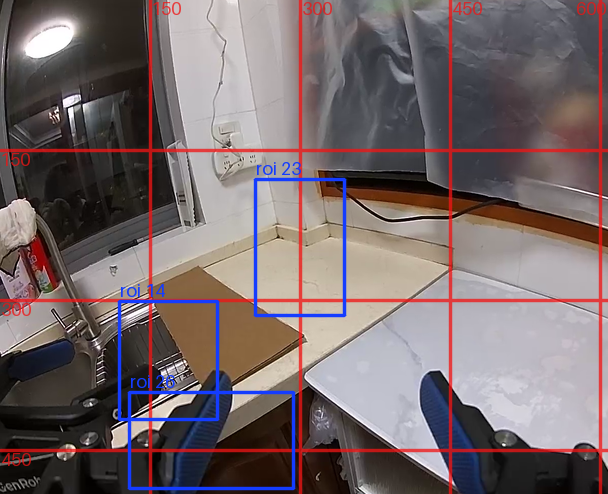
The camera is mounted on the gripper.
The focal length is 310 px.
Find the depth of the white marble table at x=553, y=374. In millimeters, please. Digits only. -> 273
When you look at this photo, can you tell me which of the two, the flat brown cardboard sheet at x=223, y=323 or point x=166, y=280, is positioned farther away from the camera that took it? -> point x=166, y=280
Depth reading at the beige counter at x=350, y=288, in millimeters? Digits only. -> 586
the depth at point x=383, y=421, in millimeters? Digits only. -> 290
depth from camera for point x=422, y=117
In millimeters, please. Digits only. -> 465
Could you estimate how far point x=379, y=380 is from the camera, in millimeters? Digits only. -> 351
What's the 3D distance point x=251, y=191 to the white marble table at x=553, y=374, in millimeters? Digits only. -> 859
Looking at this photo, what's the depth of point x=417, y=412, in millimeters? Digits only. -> 290
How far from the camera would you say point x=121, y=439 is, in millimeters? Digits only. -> 301
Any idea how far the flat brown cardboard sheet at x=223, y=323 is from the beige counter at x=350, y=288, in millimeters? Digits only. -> 246
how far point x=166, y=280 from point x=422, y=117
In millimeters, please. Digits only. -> 720
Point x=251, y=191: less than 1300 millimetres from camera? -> yes
